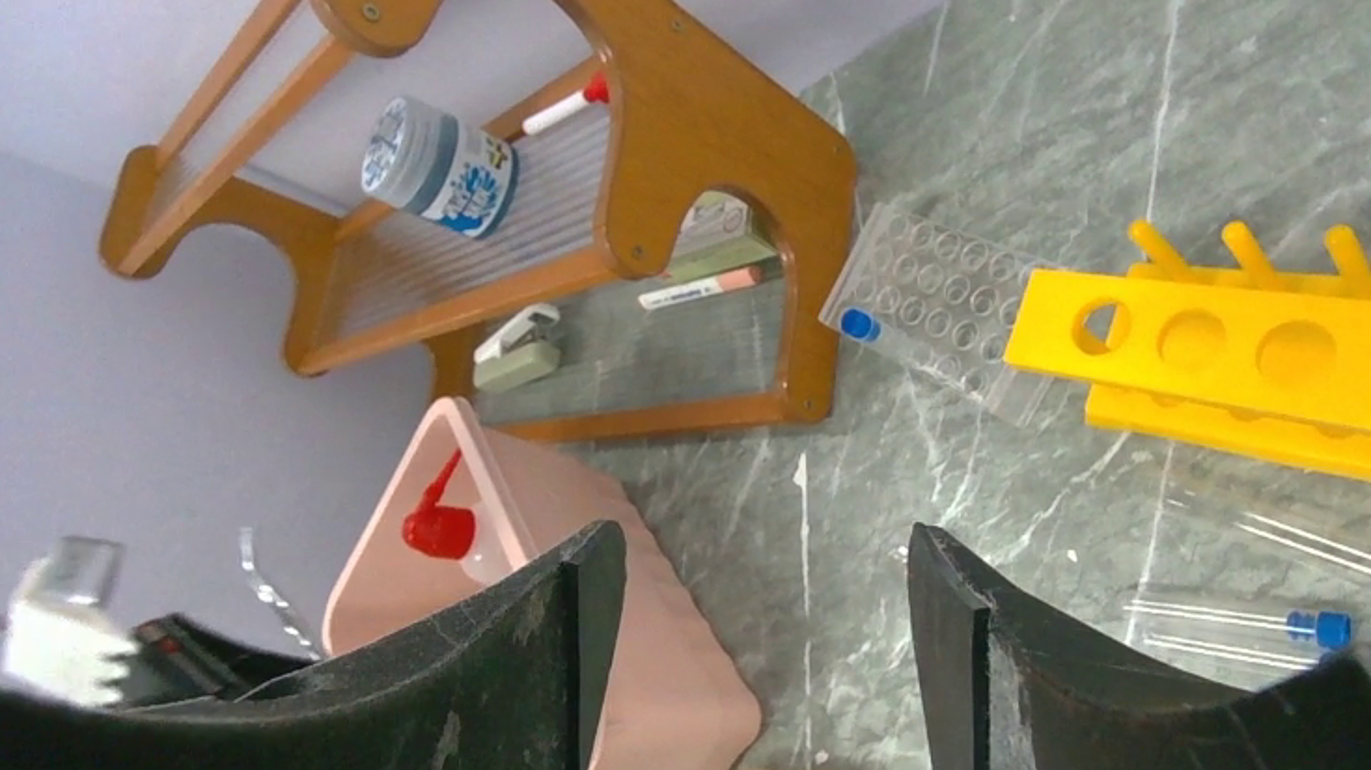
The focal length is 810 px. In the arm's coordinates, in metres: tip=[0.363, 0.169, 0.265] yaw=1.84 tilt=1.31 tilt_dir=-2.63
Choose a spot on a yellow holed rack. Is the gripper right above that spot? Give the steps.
Yellow holed rack: at (1366, 377)
Spot straight below the gripper: (1198, 650)
Gap right in the picture ≈ 0.084 m
Gap up in the picture ≈ 0.065 m
Picture right, in the arm's axes = (cos(yaw), sin(yaw)) = (cos(1.84), sin(1.84)) = (-0.266, 0.964)
Picture up, in the arm's axes = (-sin(yaw), cos(yaw)) = (-0.964, -0.266)
Move = gap right × picture right + gap up × picture up = 0.084 × (-0.266, 0.964) + 0.065 × (-0.964, -0.266) = (-0.085, 0.064) m
Target = tip + move = (0.363, 0.169) + (-0.085, 0.064) = (0.278, 0.233) m
Distance to move = √((-0.085)² + 0.064²) = 0.106 m
Lined up (within 0.02 m)? 0.106 ≥ 0.02, so no
